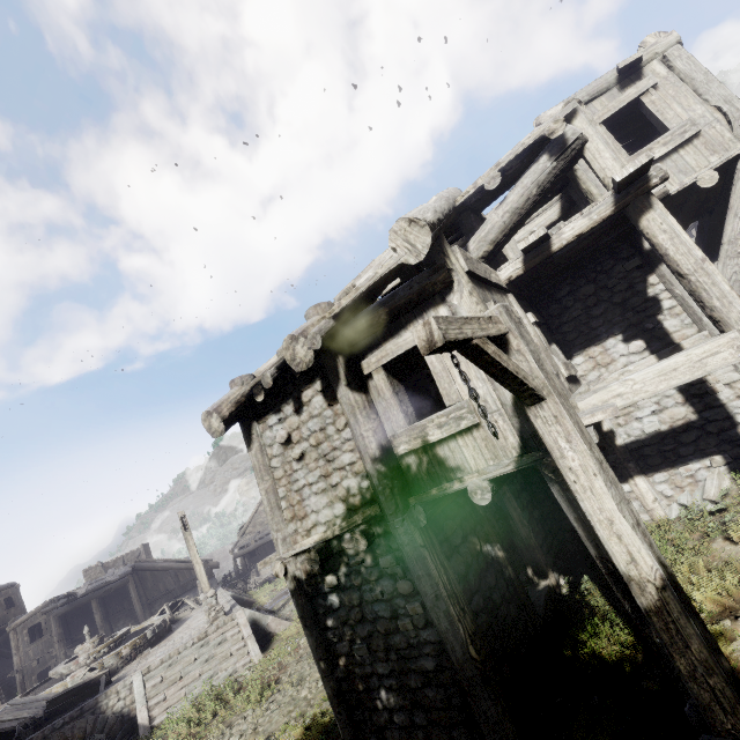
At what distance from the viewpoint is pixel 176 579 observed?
99.5ft

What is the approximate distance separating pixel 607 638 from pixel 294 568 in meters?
4.74

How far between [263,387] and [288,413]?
0.65m

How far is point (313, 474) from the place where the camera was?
6344 millimetres

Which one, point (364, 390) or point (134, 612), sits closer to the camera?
point (364, 390)

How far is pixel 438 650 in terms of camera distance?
16.4 ft

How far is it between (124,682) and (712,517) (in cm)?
1811

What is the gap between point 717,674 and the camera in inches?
104

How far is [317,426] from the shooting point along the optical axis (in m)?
6.30

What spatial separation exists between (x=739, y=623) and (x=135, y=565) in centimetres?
3652

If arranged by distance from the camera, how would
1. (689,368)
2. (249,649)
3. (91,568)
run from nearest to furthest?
(689,368)
(249,649)
(91,568)

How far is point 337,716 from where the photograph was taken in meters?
5.94

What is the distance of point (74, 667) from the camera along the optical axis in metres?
15.9

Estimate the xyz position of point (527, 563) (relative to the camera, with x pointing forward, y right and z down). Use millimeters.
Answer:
(7473, 3188, 3911)

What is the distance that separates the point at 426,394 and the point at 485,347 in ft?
33.7

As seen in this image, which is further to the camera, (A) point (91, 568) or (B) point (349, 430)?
(A) point (91, 568)

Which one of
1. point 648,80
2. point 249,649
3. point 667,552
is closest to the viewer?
point 667,552

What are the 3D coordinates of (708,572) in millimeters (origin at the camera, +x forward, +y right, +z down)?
(5320, 4863, 2918)

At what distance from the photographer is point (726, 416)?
22.6ft

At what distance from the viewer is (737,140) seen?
675 cm

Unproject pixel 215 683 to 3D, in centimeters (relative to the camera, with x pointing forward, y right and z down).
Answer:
(1299, -542, 1102)

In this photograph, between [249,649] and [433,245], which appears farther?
[249,649]

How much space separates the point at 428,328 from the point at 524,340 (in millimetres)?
1340
